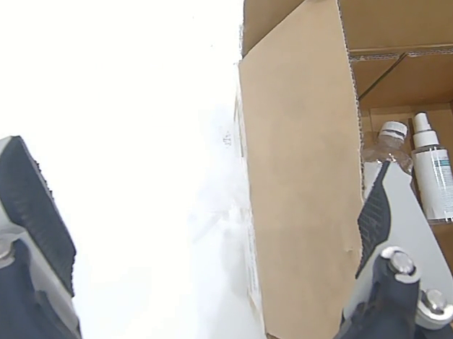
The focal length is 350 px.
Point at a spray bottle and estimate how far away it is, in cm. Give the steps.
Position in the image: (433, 175)
Edges: (419, 113), (445, 222)
Apparent size = √((445 - 419)² + (222 - 113)²) = 112 px
True size ≈ 13.6 cm
Depth = focal length × true size / apparent size = 350 × 13.6 / 112 = 42.5 cm
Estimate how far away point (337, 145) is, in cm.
20.0
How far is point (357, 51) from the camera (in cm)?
31.5
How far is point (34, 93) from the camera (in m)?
0.481
